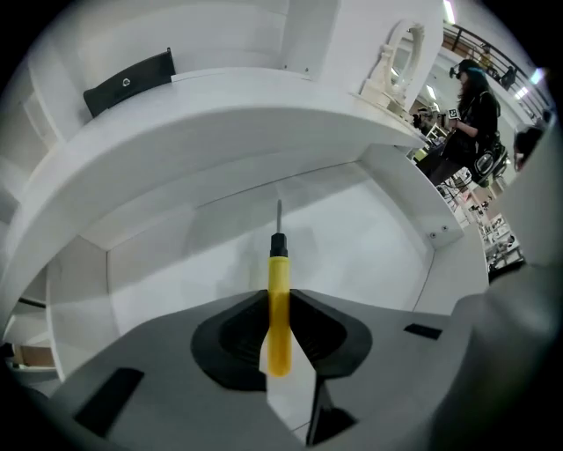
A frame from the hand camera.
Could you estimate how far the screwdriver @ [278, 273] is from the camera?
I'd say 11cm.
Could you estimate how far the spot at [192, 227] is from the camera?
I'd say 13cm.
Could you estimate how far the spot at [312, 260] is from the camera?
I'd say 14cm.
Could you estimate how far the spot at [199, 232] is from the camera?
I'd say 13cm.
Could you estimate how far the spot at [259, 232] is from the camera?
I'd say 14cm.
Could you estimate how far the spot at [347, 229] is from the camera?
I'd say 17cm.
